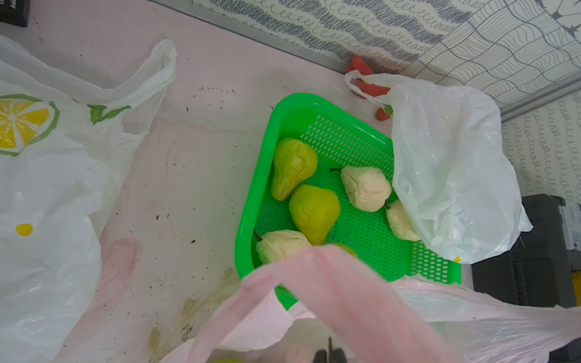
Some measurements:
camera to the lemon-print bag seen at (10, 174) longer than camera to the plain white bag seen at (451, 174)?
no
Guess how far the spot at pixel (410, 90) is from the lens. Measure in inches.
Looks like 18.4 inches.
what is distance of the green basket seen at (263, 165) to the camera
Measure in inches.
Roughly 13.7 inches.
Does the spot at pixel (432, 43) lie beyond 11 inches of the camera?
yes
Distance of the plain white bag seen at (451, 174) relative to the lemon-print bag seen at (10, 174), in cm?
~52.1 centimeters
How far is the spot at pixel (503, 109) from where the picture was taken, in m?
Depth: 0.760 meters.
